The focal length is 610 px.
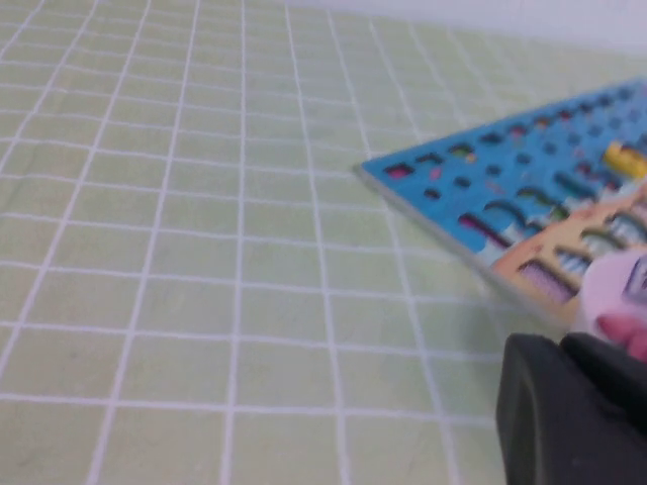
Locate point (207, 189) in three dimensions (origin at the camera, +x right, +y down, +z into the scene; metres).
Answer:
(-0.089, -0.045, 0.468)

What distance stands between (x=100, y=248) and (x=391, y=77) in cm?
41.3

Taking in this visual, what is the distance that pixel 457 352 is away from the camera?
365 mm

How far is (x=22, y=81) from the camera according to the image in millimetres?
568

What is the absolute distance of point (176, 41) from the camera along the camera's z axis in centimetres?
69.4

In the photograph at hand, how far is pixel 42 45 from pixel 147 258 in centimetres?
36.9

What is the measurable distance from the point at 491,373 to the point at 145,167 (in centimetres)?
29.9

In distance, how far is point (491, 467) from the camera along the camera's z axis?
30.0 cm

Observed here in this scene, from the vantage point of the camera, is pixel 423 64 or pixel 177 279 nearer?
pixel 177 279

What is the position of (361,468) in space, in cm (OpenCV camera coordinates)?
(1.7, 10.4, 29.1)

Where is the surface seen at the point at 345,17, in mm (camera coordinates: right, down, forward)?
(27, -312, 835)

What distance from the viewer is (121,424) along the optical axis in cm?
29.2

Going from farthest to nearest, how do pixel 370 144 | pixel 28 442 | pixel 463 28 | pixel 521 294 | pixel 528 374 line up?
pixel 463 28
pixel 370 144
pixel 521 294
pixel 28 442
pixel 528 374

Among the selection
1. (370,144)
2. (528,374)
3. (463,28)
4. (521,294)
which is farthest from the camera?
(463,28)

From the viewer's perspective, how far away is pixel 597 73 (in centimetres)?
78.3

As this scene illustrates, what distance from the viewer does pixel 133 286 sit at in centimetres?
37.1

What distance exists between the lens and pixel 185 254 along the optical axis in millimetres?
403

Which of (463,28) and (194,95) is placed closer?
(194,95)

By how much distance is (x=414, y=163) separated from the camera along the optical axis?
50.4 cm

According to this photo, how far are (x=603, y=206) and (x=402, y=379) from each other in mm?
233

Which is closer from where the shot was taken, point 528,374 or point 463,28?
point 528,374

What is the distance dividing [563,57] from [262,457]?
0.721 meters

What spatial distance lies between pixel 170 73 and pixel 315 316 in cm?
36.7
